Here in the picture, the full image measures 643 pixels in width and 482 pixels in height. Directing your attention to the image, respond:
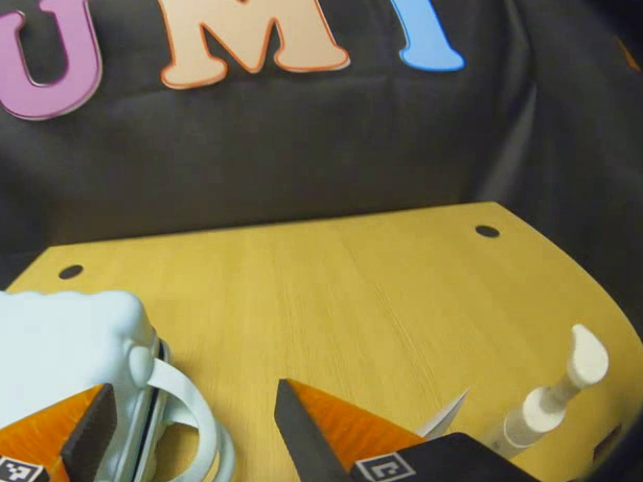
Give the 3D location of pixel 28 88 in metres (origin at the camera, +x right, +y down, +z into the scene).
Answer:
(-0.503, -0.349, 0.383)

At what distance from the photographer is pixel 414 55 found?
0.584 m

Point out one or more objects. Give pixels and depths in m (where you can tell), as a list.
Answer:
- tabletop [317,283]: 0.548 m
- suitcase [13,367]

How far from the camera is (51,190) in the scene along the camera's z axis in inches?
20.94

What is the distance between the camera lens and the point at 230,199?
2.146ft

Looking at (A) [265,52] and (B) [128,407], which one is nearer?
(B) [128,407]

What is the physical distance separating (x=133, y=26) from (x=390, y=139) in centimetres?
54.9

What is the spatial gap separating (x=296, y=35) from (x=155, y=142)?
1.177 ft

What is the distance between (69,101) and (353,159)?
567 millimetres

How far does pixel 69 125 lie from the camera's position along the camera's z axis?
46.0cm

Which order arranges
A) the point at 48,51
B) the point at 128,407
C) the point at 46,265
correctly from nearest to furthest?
the point at 128,407 < the point at 48,51 < the point at 46,265

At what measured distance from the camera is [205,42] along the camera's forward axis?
46.9cm

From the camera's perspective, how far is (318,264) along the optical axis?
0.597 metres

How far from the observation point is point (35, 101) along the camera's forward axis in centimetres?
40.3

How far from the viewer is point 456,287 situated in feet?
1.769

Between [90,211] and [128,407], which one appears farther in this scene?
[90,211]

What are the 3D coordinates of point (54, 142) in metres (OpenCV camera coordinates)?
(-0.492, -0.232, 0.468)

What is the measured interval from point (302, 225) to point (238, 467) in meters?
0.545
